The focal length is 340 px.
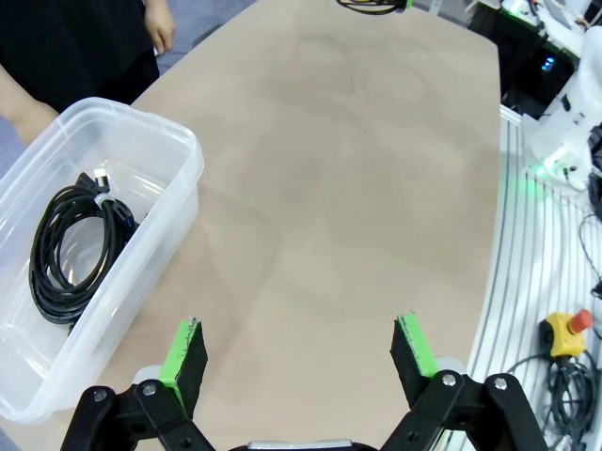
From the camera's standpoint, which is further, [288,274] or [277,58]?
[277,58]

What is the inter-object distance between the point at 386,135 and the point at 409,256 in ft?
0.657

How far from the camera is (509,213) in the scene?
0.640 metres

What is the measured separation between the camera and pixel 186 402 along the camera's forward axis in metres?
0.103

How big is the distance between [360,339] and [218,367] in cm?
15.4

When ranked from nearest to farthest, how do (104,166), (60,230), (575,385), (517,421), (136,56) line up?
(517,421) → (60,230) → (104,166) → (575,385) → (136,56)

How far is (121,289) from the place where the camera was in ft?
0.850

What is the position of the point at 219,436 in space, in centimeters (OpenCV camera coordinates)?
(-8.2, 20.7, 29.3)

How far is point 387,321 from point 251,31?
600 mm

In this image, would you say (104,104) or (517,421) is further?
(104,104)

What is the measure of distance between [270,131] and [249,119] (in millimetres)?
39

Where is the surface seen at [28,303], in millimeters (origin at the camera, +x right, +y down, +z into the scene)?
(-335, 90, 317)

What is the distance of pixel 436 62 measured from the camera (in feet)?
2.055

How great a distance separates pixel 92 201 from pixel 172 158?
0.111 metres

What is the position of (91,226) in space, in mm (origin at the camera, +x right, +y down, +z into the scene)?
(-263, -5, 374)

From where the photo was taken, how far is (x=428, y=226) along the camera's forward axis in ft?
1.408

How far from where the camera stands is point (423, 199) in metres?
0.449

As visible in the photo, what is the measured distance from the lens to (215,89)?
1.691 ft

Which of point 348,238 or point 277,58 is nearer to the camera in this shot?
point 348,238

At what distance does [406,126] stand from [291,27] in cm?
34.1

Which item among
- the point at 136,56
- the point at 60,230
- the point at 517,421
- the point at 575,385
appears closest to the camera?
the point at 517,421

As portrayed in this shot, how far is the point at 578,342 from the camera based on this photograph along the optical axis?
0.444 meters

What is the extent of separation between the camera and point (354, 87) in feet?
1.790
